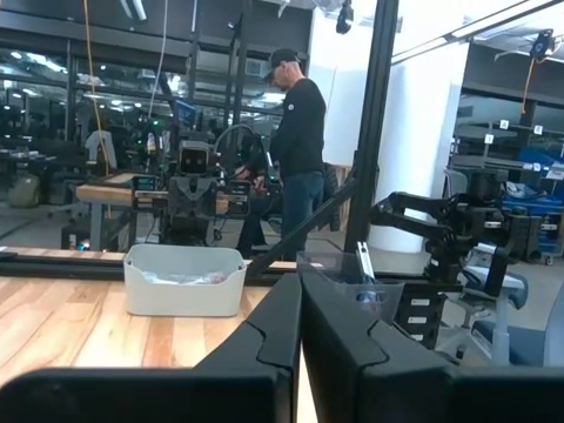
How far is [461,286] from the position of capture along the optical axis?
2.894 ft

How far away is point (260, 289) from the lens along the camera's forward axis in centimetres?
76.8

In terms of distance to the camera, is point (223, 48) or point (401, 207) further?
point (223, 48)

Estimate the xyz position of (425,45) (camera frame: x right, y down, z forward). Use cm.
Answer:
(143.4, -166.1, 385.0)

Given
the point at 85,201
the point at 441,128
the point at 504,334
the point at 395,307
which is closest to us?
the point at 395,307

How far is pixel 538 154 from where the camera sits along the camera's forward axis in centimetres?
496.0

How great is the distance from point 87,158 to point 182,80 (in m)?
1.398

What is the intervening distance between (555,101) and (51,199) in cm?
639.7

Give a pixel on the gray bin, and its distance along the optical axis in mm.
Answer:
(187, 291), 594 mm

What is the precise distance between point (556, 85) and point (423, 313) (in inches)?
225.51

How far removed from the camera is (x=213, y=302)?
23.96 inches

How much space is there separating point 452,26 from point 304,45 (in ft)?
5.866

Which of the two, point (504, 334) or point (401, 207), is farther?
point (504, 334)

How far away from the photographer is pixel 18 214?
13.460 feet

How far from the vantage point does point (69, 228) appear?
2.456 metres

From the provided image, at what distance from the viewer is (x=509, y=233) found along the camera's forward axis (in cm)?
76.0

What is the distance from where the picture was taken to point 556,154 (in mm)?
5023

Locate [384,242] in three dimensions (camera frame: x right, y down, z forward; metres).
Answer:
(1.240, 0.379, 4.660)
